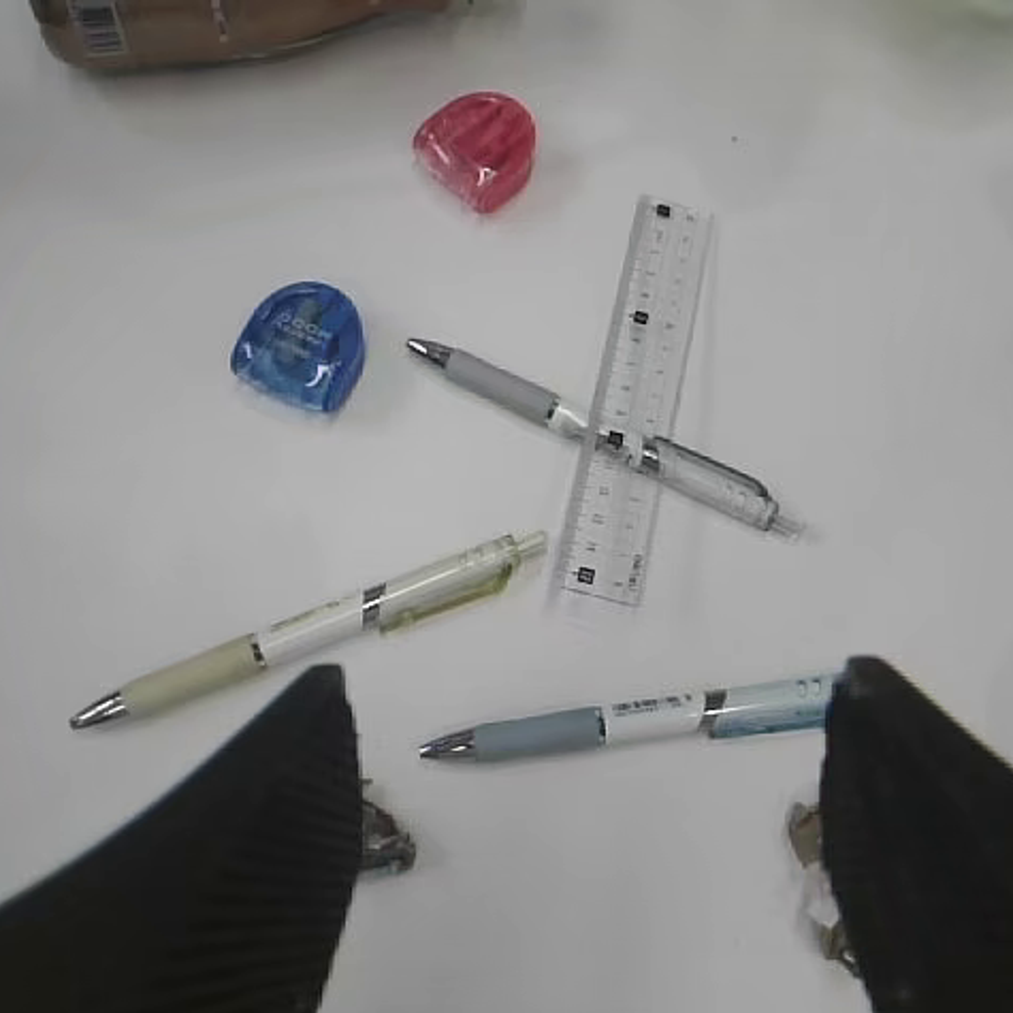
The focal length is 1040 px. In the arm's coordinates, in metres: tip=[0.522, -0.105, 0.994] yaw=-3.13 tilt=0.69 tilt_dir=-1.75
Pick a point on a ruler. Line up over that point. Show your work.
Ruler: at (632, 395)
Going straight down, the gripper lands at: (469, 725)
Gap right in the image ≈ 0.053 m
Gap up in the image ≈ 0.109 m
Image right, in the arm's axes = (cos(yaw), sin(yaw)) = (cos(-3.13), sin(-3.13)) = (-1.000, -0.012)
Image up, in the arm's axes = (-sin(yaw), cos(yaw)) = (0.012, -1.000)
Move = gap right × image right + gap up × image up = 0.053 × (-1.000, -0.012) + 0.109 × (0.012, -1.000) = (-0.052, -0.110) m
Target = tip + move = (0.522, -0.105) + (-0.052, -0.110) = (0.470, -0.215) m
Distance to move = √((-0.052)² + (-0.110)²) = 0.122 m
Lined up to begin with (within 0.02 m)? 0.122 ≥ 0.02, so no
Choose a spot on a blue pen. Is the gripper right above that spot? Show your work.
Blue pen: at (636, 719)
Going straight down, the gripper lands at: (469, 725)
Gap right in the image ≈ 0.051 m
Gap up in the image ≈ 0.000 m
Image right, in the arm's axes = (cos(yaw), sin(yaw)) = (cos(-3.13), sin(-3.13)) = (-1.000, -0.012)
Image up, in the arm's axes = (-sin(yaw), cos(yaw)) = (0.012, -1.000)
Move = gap right × image right + gap up × image up = 0.051 × (-1.000, -0.012) + 0.000 × (0.012, -1.000) = (-0.051, -0.001) m
Target = tip + move = (0.522, -0.105) + (-0.051, -0.001) = (0.471, -0.106) m
Distance to move = √((-0.051)² + (-0.001)²) = 0.051 m
Lined up (within 0.02 m)? 0.051 ≥ 0.02, so no
